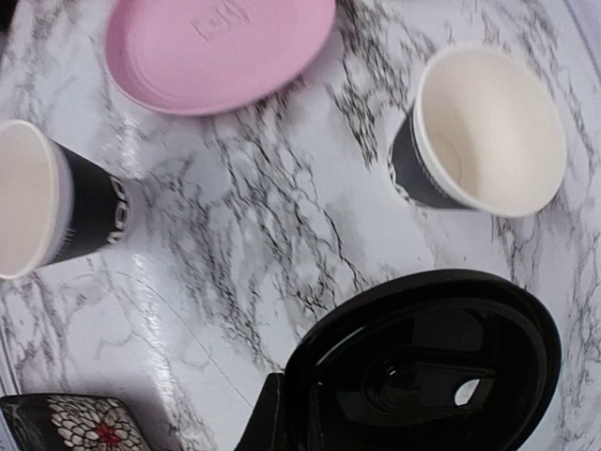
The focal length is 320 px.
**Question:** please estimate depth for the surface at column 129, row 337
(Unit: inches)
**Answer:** I'd estimate 9.1 inches.

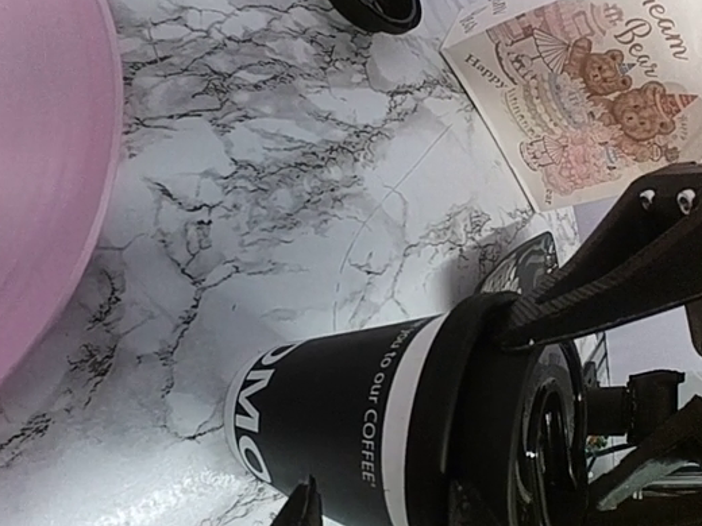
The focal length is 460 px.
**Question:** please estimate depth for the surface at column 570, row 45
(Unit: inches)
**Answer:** I'd estimate 12.2 inches.

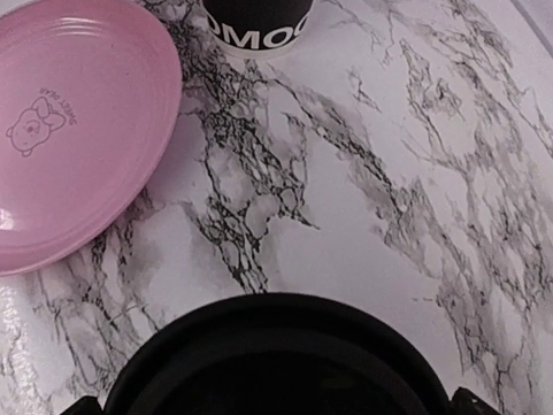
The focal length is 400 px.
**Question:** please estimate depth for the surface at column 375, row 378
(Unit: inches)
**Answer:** I'd estimate 3.3 inches.

